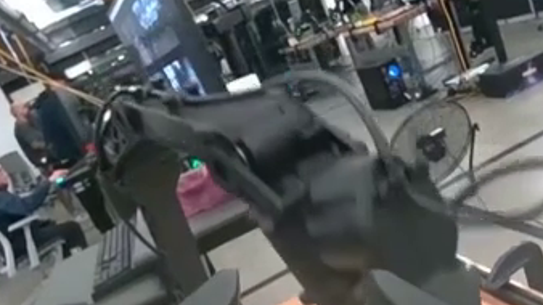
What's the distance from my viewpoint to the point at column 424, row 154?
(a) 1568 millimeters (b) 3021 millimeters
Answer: (b)
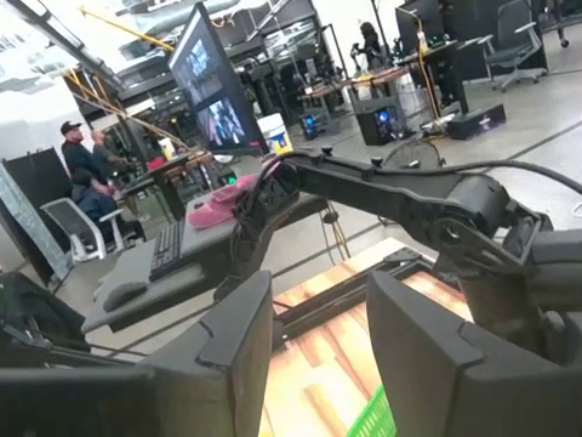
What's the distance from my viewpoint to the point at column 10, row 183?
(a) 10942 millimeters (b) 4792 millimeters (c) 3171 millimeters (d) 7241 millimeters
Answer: (b)
